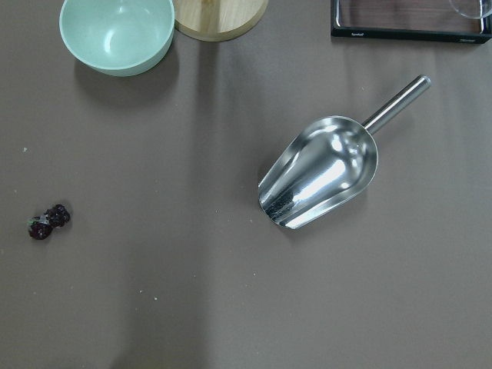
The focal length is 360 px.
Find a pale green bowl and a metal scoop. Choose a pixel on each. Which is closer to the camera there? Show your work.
Pale green bowl: at (120, 38), depth ≈ 46.4 cm
Metal scoop: at (328, 164), depth ≈ 42.0 cm
Compare the depths: 42.0 < 46.4
Closer: metal scoop
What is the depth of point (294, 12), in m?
0.48
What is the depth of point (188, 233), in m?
0.43
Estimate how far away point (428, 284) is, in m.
0.42
